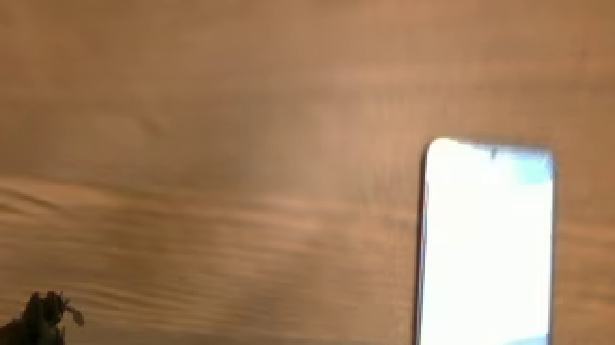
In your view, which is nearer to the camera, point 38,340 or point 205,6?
point 38,340

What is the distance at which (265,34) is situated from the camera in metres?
0.338

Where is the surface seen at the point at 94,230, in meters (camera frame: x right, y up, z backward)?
(-0.109, -0.029, -0.325)

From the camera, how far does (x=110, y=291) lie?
1.062ft

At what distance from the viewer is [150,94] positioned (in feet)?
1.086

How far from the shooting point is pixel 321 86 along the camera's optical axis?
33.8 cm

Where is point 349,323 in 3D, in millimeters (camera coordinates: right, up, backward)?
(23, -81, -332)

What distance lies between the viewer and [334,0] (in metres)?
0.342

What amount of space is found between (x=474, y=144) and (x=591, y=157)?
75mm

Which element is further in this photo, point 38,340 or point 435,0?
point 435,0

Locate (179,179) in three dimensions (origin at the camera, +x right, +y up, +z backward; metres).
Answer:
(-0.067, -0.003, -0.329)

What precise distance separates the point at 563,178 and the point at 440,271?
93 mm

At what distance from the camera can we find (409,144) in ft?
1.115

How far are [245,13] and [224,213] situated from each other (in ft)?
0.363

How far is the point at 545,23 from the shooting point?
0.351 metres

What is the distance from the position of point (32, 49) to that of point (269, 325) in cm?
19.2

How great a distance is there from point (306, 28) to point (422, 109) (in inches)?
3.14

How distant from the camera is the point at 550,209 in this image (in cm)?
33.9

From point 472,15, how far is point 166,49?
176mm

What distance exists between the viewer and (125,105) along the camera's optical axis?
33.0cm

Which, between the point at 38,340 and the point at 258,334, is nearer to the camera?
the point at 38,340
